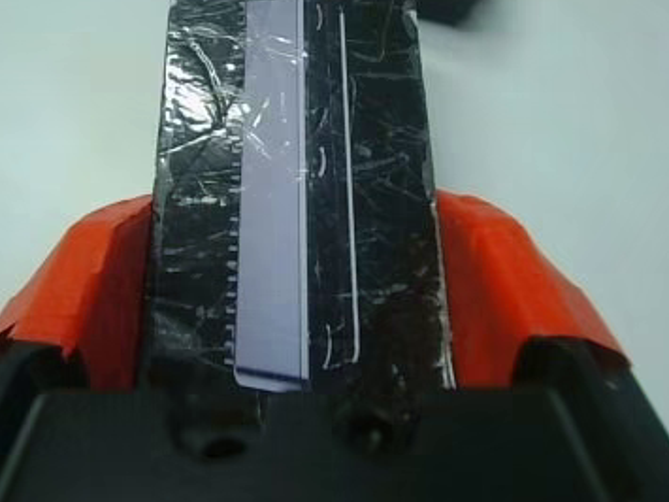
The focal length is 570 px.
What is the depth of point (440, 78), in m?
0.175
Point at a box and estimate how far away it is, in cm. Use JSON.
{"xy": [296, 280], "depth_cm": 10.9}
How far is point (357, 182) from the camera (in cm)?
11.8
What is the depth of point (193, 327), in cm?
10.6
